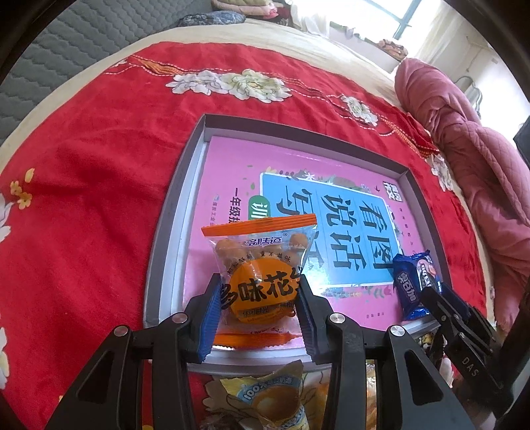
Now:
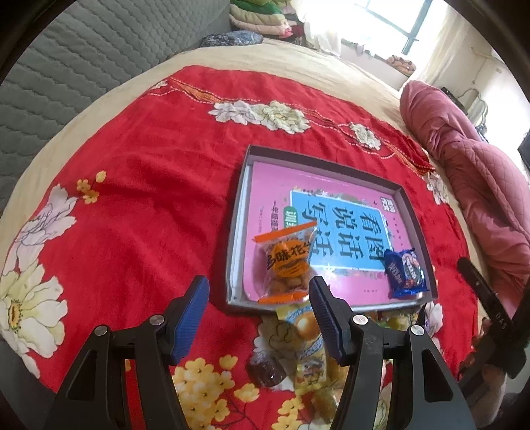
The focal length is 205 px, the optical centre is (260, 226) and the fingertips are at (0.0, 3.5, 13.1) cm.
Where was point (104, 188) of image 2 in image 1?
[34, 188]
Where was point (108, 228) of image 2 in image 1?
[34, 239]
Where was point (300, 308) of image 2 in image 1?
[261, 381]
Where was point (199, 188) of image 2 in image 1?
[128, 177]
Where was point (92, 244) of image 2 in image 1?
[21, 261]
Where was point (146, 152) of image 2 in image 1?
[80, 138]
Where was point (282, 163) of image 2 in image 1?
[252, 137]
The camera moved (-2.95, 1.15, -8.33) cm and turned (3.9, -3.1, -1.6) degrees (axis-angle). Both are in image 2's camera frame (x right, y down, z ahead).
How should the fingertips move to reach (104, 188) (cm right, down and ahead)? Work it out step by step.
In image 1: (34, 188)
Lens distortion: too large to triangulate
Depth ≈ 21.1 cm
Right of the camera ≈ -21.0 cm
Down from the camera ≈ -5.2 cm
Offset = (right, down, depth) - fingertips = (-21.0, -5.2, 21.1) - (0.0, 3.5, 13.1) = (-21.0, -8.7, 8.0) cm
Is that point where the fingertips would close? no
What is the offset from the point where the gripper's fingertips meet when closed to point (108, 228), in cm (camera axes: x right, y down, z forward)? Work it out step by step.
In image 1: (34, 239)
Lens distortion: too large to triangulate
Depth ≈ 19.2 cm
Right of the camera ≈ -18.0 cm
Down from the camera ≈ 0.2 cm
Offset = (right, down, depth) - fingertips = (-18.0, 0.2, 19.2) - (0.0, 3.5, 13.1) = (-18.0, -3.3, 6.1) cm
Is that point where the fingertips would close? no
